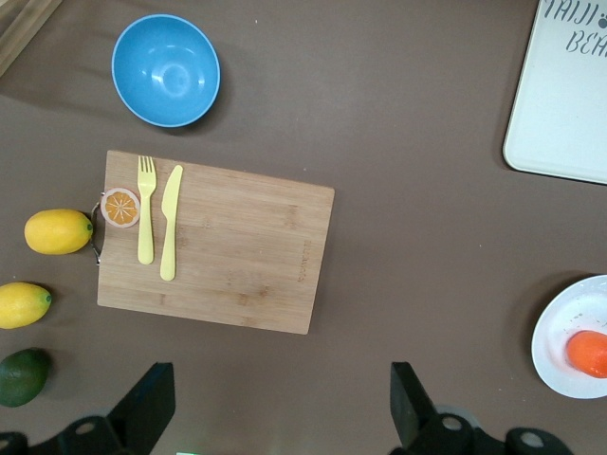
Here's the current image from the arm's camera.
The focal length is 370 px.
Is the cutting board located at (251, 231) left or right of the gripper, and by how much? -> Estimate: 0.072 m to the left.
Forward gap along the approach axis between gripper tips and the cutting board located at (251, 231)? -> About 0.389 m along the axis.
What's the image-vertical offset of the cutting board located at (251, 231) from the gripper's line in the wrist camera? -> Moving 0.028 m up aligns it.
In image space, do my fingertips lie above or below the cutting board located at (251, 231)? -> In the photo, the fingertips are below the cutting board located at (251, 231).
